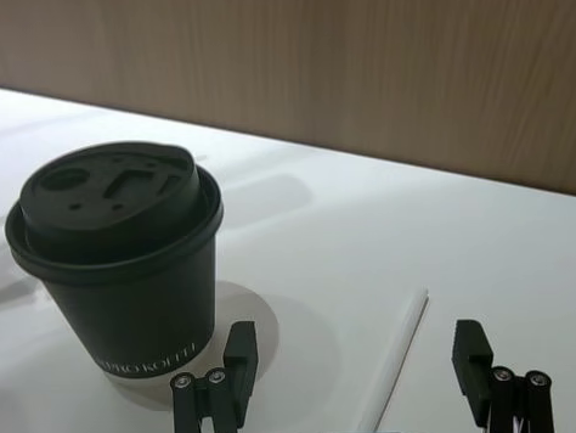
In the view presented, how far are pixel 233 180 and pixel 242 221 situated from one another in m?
0.063

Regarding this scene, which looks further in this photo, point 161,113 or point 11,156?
point 161,113

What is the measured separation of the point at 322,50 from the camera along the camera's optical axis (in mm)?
416

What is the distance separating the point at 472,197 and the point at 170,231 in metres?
0.281

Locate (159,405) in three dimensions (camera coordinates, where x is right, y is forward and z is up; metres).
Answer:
(-0.065, 0.243, -0.096)

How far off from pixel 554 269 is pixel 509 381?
21.6 cm

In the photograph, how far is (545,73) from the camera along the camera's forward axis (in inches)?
14.00

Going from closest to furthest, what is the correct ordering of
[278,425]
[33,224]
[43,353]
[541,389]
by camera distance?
[541,389], [33,224], [278,425], [43,353]

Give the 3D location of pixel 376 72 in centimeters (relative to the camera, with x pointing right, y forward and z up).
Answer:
(7.6, 40.8, 12.3)

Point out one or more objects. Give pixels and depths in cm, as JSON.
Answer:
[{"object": "cup", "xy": [118, 249], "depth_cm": 19.0}, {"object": "straw", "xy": [399, 352], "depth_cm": 26.4}]

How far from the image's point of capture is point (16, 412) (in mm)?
244

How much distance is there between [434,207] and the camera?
38.3cm

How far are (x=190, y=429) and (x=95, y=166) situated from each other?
14.0 centimetres

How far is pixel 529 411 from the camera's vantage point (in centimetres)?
12.9

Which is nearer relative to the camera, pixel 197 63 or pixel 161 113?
pixel 197 63

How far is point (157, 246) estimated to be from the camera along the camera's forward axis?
0.647 feet

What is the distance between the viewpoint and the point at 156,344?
0.228 m

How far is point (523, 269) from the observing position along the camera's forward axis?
31.9 centimetres
